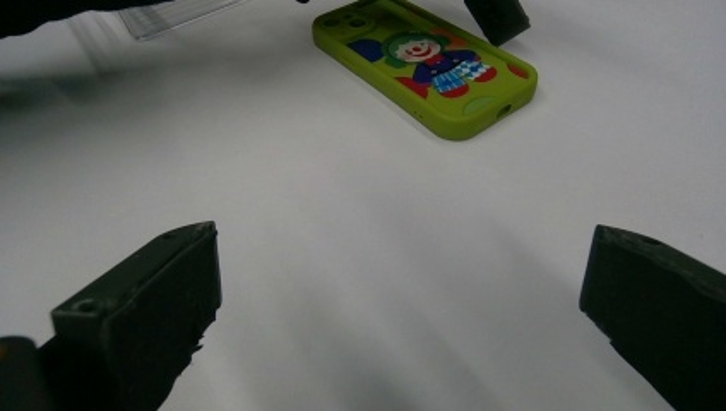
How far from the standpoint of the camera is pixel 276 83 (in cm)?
24.7

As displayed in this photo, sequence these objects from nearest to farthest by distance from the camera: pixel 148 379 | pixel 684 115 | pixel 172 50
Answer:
1. pixel 148 379
2. pixel 684 115
3. pixel 172 50

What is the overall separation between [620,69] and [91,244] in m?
0.317

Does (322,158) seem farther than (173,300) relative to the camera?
Yes

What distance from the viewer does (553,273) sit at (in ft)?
0.503

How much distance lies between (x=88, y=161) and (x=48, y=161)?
0.025m

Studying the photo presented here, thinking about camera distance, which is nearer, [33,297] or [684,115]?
[33,297]

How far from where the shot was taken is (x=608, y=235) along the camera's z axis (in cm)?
7.4

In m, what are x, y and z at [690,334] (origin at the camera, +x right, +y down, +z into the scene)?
(0.052, 0.020, 0.059)

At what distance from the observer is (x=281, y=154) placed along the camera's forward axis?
0.206 meters

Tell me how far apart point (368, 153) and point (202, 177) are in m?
0.090

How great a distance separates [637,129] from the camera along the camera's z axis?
200mm

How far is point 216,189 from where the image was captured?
0.195 m

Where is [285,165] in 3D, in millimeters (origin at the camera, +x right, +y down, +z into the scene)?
(-42, -22, 201)

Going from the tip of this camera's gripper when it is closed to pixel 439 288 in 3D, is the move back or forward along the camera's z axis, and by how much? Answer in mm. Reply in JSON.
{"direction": "forward", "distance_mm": 41}

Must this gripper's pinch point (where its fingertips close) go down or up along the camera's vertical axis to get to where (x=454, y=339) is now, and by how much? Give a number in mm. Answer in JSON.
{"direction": "down", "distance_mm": 44}

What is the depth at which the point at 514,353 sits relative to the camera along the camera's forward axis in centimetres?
13.6

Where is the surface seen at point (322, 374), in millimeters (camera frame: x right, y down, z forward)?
(-15, 62, 136)

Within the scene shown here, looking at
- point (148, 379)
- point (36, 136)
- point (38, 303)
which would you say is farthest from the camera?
point (36, 136)

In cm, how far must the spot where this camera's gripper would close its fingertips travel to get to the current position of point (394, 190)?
7.5

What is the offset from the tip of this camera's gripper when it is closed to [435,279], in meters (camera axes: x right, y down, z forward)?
(0.022, 0.025, 0.043)

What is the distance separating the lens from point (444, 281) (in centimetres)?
15.5

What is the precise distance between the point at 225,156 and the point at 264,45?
11.5 centimetres

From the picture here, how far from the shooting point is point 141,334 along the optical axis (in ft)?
0.203

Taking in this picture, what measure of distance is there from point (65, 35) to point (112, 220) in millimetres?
224

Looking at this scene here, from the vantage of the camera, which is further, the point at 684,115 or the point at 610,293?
the point at 684,115

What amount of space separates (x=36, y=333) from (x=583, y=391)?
212mm
